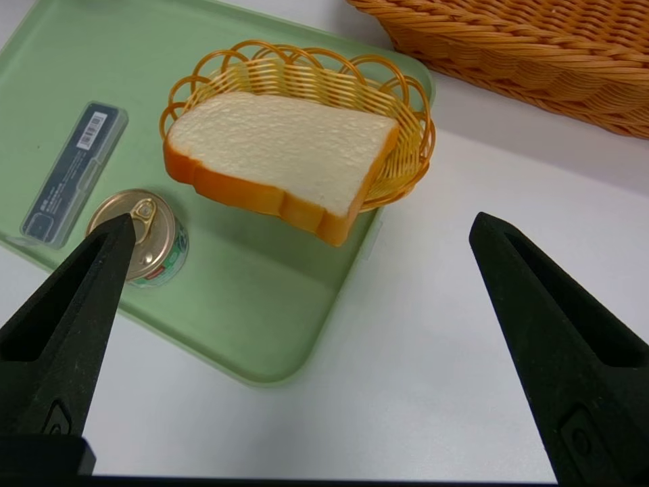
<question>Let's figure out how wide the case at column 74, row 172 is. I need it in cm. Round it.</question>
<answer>It's about 4 cm across.</answer>
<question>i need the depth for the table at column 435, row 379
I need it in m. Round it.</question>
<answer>Looks like 0.27 m.</answer>
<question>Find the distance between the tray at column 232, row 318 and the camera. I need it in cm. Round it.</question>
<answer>The depth is 31 cm.</answer>
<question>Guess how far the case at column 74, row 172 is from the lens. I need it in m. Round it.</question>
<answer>Estimated at 0.35 m.</answer>
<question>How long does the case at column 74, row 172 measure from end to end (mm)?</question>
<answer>Probably 128 mm.</answer>
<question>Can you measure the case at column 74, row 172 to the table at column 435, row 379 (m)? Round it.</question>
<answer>Close to 0.31 m.</answer>
